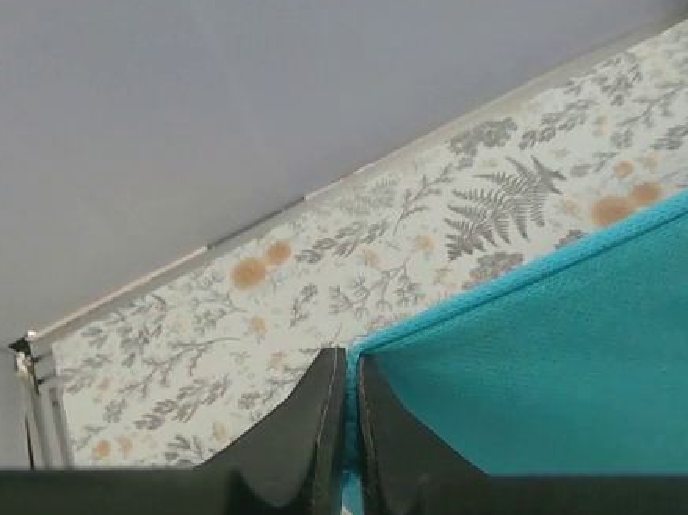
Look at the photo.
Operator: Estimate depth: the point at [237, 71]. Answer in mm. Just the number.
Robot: 575
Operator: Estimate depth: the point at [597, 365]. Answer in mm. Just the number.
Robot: 153
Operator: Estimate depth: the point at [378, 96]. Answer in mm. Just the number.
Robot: 670
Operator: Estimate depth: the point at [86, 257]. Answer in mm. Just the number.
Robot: 666
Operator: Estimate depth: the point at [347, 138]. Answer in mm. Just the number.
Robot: 697
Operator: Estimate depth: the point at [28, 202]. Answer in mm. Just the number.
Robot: 584
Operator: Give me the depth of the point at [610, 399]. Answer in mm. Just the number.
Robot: 159
